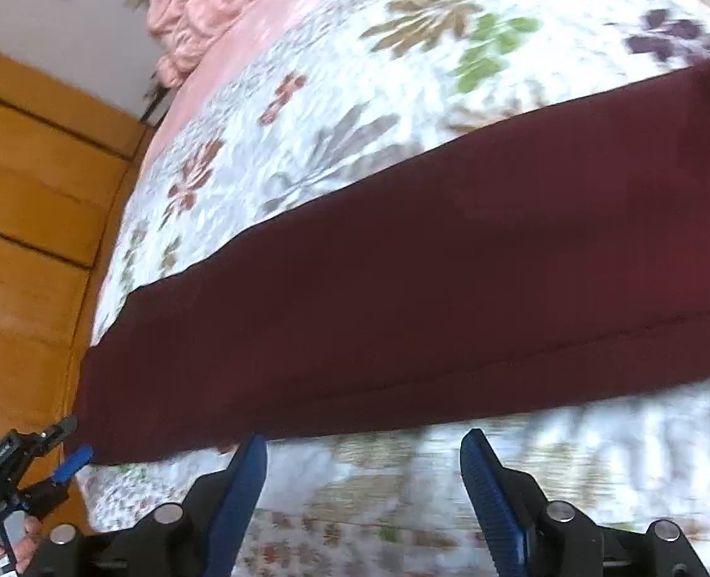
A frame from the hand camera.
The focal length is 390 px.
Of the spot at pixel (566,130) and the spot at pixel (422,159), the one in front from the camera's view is the spot at pixel (566,130).
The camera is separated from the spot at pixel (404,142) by 23.9 cm.
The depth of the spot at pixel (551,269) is 14.4 cm.
